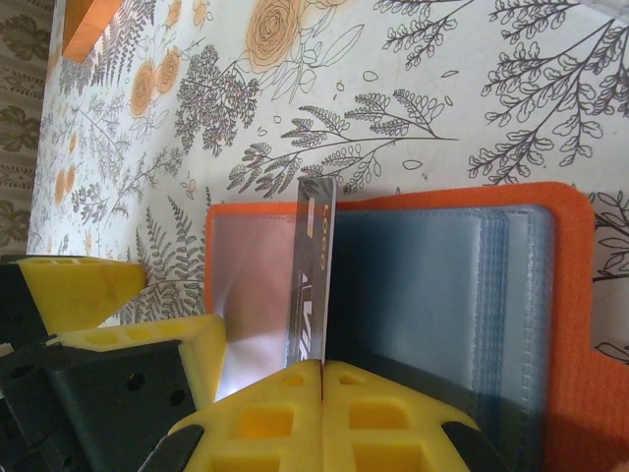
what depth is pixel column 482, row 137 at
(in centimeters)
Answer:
Approximately 10.1 cm.
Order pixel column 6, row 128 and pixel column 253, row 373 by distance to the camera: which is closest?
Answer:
Pixel column 253, row 373 is in front.
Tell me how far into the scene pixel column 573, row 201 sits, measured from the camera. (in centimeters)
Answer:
The depth is 7.6 cm.
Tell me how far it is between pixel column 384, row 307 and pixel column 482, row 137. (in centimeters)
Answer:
About 5.2 cm apart.
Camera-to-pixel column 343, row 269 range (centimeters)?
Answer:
Looks like 11.4 cm.
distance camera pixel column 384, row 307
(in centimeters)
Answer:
10.2 cm, roughly.
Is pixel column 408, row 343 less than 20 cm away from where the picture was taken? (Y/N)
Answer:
Y
